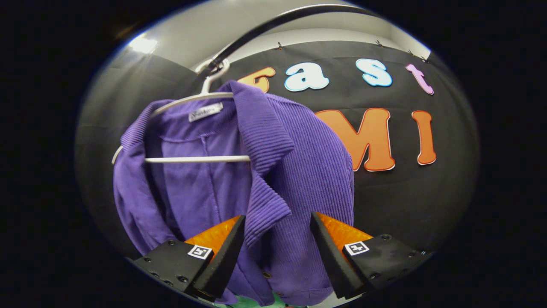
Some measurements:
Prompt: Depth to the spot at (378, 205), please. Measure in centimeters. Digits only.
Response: 46.8

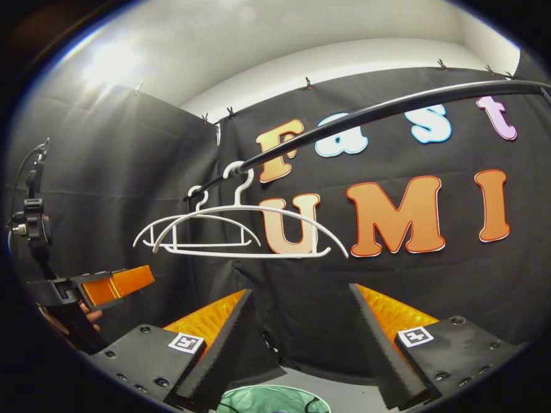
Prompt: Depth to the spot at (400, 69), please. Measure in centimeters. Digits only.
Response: 62.4

